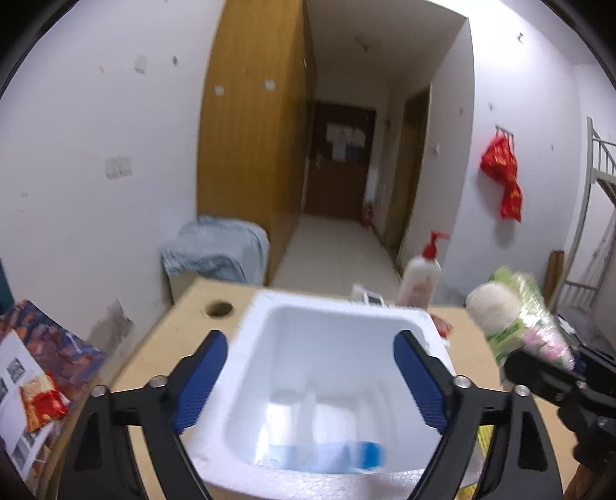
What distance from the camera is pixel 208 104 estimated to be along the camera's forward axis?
4.082ft

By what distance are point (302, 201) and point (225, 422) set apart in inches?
162.17

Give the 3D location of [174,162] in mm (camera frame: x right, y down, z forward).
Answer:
(-823, -640, 1173)

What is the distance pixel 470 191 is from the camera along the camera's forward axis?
1294 mm

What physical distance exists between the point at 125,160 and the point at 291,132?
1432 mm

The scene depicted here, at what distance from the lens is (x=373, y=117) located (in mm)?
3293

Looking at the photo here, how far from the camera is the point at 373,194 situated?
12.735 ft

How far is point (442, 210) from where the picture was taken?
159.6 cm

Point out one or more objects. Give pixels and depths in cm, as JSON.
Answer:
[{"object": "foam box", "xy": [331, 385], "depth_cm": 25.5}]

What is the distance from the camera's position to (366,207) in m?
3.888

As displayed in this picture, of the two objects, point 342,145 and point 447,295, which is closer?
point 447,295

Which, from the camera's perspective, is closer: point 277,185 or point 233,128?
point 233,128

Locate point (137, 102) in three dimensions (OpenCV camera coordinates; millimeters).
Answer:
(-814, -781, 685)

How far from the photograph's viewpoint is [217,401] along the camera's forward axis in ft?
0.391

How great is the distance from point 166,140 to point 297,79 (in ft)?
3.990

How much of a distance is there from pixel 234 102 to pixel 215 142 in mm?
307

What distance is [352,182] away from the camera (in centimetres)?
383.7
